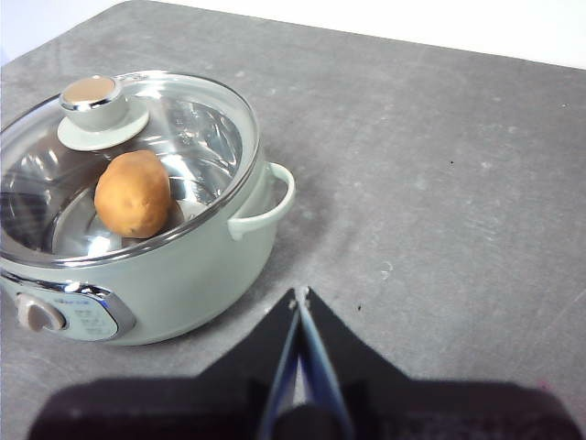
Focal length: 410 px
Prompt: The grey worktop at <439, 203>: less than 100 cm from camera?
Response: yep

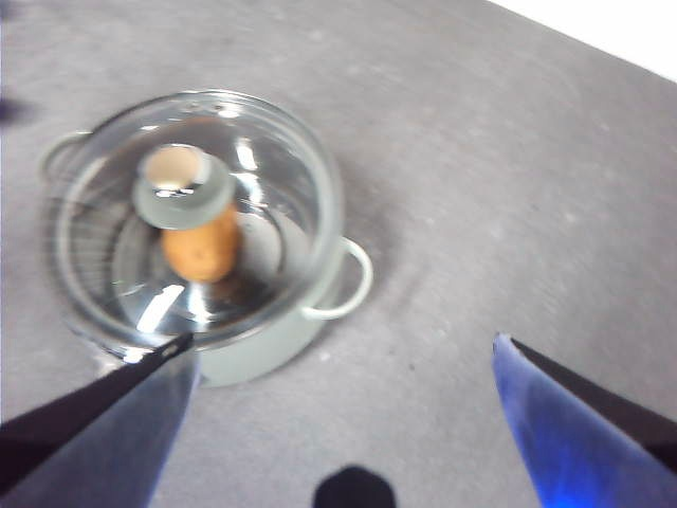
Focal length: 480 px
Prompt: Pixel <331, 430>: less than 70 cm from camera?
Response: yep

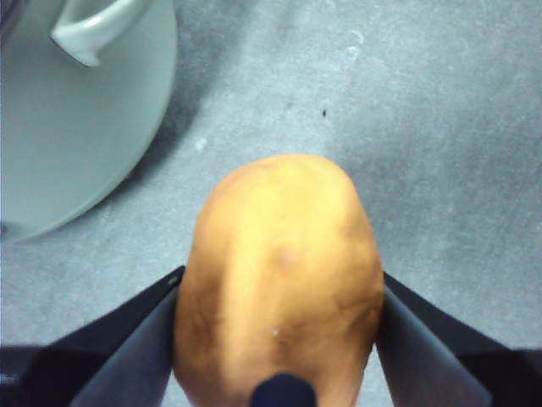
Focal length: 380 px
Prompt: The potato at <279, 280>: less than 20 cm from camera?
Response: yep

